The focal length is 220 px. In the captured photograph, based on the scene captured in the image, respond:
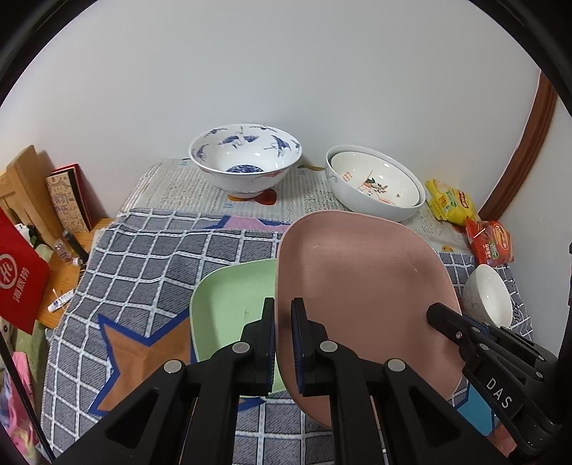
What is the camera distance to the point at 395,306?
15.0cm

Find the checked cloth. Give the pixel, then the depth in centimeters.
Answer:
[143,258], 25.2 centimeters

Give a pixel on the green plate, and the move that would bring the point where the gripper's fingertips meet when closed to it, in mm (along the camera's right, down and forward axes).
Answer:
[229,308], offset (-58, 30, 101)

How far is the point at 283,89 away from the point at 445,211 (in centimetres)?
40.4

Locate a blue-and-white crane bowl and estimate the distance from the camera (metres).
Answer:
[245,161], 0.388 metres

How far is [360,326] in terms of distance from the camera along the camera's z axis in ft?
0.451

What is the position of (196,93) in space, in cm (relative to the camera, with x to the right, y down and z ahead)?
(-16.4, -29.4, 31.6)

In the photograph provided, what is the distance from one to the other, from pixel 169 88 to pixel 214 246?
1.101 feet

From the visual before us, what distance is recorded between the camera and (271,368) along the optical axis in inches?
2.90

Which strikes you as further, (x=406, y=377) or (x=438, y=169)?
(x=438, y=169)

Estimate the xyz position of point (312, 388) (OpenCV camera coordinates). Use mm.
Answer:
(11, 49, 66)

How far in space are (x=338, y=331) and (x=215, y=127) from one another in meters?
0.419

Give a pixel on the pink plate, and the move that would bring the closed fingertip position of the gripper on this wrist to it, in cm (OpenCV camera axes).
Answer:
(361, 297), offset (5.7, 0.0, 1.9)

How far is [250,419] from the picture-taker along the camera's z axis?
0.539 ft

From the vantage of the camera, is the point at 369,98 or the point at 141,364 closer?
the point at 141,364

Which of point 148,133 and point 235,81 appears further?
point 148,133

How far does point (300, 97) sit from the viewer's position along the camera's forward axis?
0.336 metres

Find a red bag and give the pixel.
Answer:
[20, 279]

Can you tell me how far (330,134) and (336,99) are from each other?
77mm

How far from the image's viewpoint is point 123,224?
0.278 m

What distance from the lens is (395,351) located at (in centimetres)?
12.7

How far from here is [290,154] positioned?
344 mm
